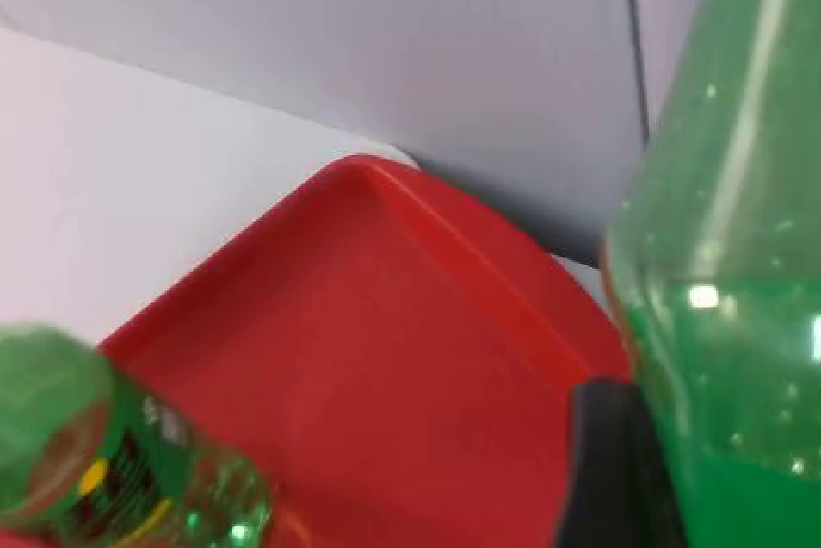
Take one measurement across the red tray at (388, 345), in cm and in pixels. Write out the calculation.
Actual span ≈ 15.3 cm
Edges: (280, 481), (547, 256)
Span in the image = √((547 - 280)² + (481 - 256)²) = 349 px
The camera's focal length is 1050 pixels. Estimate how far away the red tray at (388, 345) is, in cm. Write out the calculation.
Depth = focal length · actual span / span in the image = 1050 · 15.3 / 349 = 46.0 cm
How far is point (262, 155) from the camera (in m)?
0.551
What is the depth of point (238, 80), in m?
0.547
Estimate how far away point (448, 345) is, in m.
0.471
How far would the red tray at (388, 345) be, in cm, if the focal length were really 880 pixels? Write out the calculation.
Depth = focal length · actual span / span in the image = 880 · 15.3 / 349 = 38.6 cm
